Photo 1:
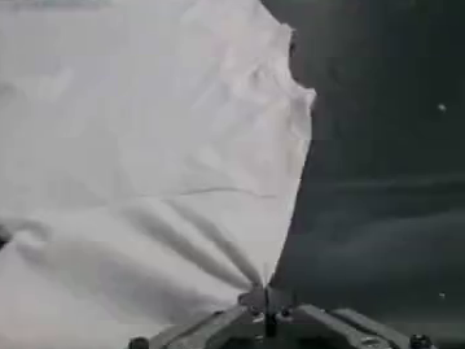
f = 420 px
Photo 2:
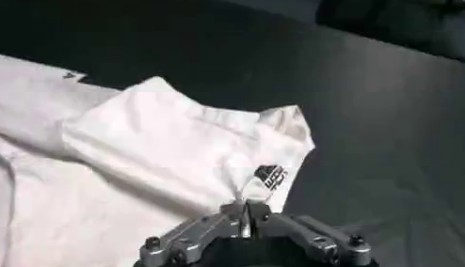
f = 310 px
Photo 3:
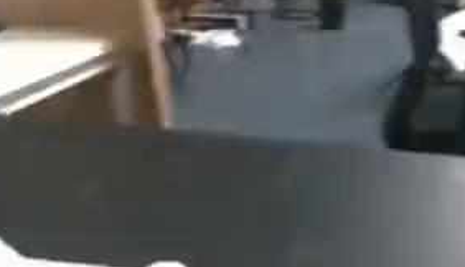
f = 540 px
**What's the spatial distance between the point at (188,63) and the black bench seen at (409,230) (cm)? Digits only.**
408.8

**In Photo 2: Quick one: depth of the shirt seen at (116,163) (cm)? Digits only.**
26.1

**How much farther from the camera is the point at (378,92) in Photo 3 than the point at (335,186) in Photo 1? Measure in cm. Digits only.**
323.9

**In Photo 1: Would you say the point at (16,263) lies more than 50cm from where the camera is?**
no

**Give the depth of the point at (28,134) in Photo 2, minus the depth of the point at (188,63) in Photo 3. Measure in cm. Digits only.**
-414.9

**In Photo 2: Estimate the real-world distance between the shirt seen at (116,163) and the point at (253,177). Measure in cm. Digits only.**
11.7

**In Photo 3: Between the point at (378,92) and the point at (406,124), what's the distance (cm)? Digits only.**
208.8

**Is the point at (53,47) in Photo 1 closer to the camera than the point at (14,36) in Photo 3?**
yes

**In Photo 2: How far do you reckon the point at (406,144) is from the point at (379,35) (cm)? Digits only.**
122.8

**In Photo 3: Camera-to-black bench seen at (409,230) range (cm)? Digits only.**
42.7

